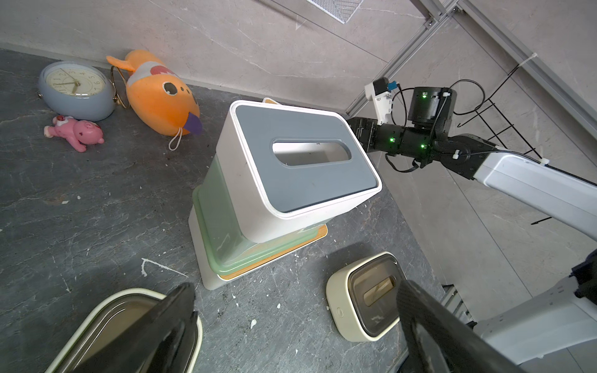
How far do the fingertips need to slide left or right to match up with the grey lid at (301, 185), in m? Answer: 0.004 m to the right
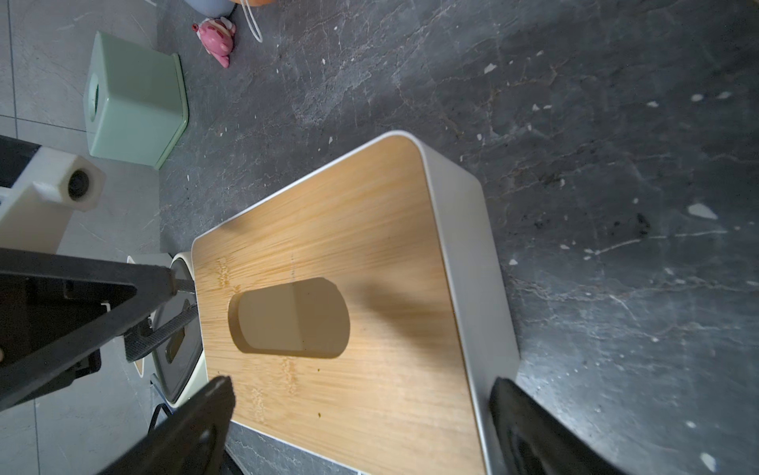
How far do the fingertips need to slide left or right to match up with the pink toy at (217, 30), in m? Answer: 0.181 m to the left
